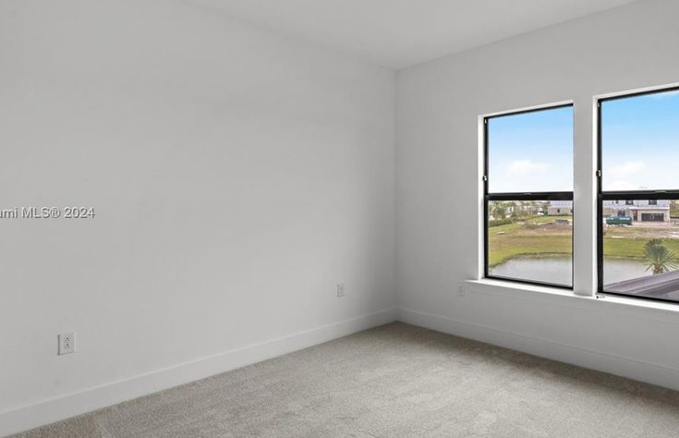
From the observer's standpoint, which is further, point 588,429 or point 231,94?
point 231,94

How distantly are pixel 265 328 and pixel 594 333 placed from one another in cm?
253

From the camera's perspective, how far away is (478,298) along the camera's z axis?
411 centimetres

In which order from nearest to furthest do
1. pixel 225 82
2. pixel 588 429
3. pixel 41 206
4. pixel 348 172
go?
pixel 588 429
pixel 41 206
pixel 225 82
pixel 348 172

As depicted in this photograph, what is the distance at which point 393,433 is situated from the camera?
8.44ft

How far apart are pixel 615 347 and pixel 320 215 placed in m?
2.58

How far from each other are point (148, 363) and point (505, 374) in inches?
96.3

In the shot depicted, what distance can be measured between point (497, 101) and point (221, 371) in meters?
3.08

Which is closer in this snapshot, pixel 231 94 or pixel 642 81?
pixel 642 81

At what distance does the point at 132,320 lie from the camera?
3.28 m

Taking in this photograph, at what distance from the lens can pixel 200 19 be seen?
11.6 ft

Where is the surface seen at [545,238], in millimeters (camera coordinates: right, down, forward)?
(1740, 168, 3784)

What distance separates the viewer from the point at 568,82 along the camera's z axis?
3.42m

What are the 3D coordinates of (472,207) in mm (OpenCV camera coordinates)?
(1218, -105, 4163)

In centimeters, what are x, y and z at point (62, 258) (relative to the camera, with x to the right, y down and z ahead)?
(-159, 23, 302)

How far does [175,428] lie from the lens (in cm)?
281

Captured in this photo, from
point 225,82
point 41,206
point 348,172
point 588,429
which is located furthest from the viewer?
point 348,172

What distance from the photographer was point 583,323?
11.0ft

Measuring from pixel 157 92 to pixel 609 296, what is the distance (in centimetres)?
352

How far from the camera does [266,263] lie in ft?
12.8

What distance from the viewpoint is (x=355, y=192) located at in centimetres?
454

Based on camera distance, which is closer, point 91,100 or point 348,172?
point 91,100

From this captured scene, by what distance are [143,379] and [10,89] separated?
6.19 feet
